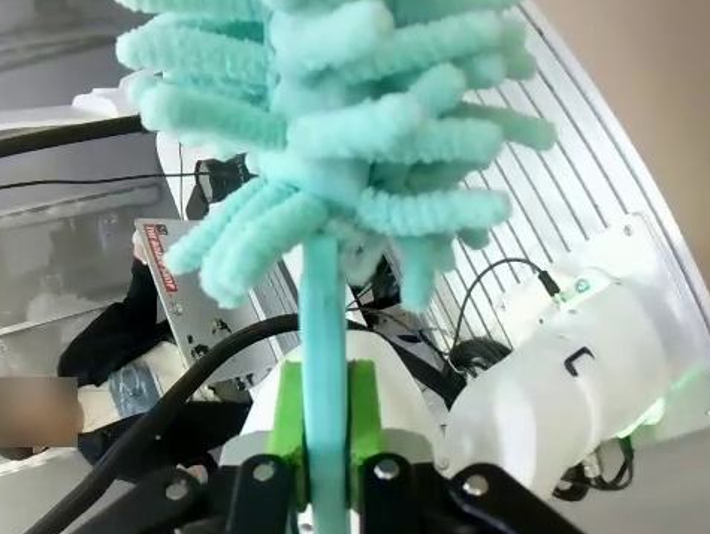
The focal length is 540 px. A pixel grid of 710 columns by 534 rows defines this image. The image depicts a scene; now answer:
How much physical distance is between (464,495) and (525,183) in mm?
565

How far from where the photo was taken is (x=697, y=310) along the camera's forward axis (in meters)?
0.46

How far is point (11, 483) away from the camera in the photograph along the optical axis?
2369mm

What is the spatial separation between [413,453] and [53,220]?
3472mm

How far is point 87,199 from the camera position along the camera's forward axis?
3.17 meters

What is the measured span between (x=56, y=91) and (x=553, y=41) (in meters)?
3.67

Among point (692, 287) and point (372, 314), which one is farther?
point (372, 314)

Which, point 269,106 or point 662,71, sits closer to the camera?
point 269,106

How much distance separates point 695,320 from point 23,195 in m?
3.47

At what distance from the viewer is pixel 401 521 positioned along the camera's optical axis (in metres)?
0.09

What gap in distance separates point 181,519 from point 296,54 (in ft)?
0.29

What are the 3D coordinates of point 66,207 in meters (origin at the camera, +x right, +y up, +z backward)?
(-1.828, 0.373, -3.079)

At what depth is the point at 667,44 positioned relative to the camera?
0.30 m

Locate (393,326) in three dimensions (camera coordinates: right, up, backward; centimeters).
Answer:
(6.0, -9.1, -82.0)

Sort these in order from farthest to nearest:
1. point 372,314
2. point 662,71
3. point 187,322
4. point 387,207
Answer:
1. point 187,322
2. point 372,314
3. point 662,71
4. point 387,207

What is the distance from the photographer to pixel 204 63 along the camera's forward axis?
9.8cm

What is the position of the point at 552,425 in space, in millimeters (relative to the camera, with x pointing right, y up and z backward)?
(144, -115, -365)

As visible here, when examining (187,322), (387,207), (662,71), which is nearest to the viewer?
(387,207)

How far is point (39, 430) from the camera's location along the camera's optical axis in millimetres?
1337

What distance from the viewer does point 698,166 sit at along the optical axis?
1.024ft

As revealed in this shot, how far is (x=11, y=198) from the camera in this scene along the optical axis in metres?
2.86

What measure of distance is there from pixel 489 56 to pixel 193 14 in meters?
0.06

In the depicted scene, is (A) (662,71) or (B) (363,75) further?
(A) (662,71)
